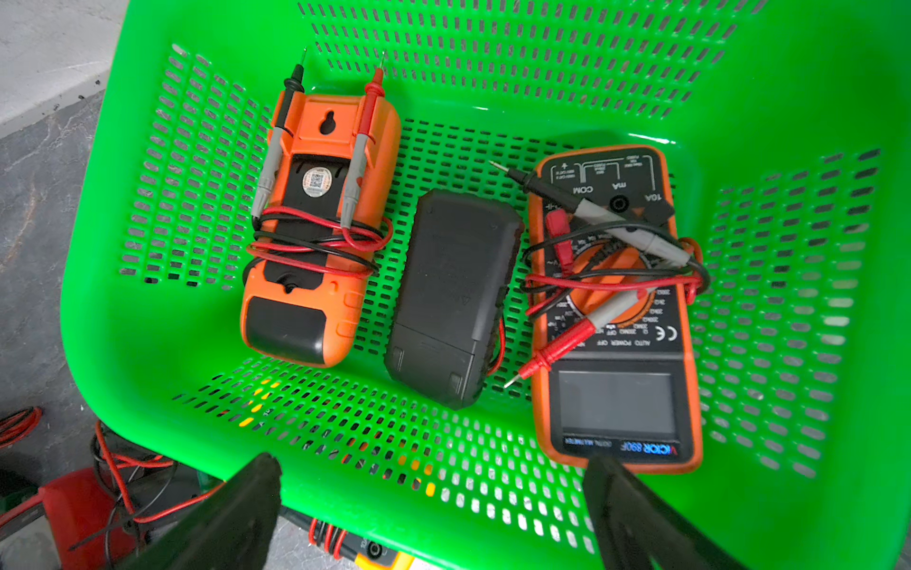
Q: If you faced the camera, which of your ears, right or left, would be farther from the orange multimeter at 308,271?
[a] right
[b] left
A: b
Q: Would a small leftward step of the gripper, as seen by the wrist camera, shrink its side-to-side gap to the orange multimeter?
[a] no
[b] yes
A: b
Q: To tow the green basket at 766,93 further from the centre of the photo, which side of it should the rope be tied to, right or left?
[a] left
[b] right
A: b
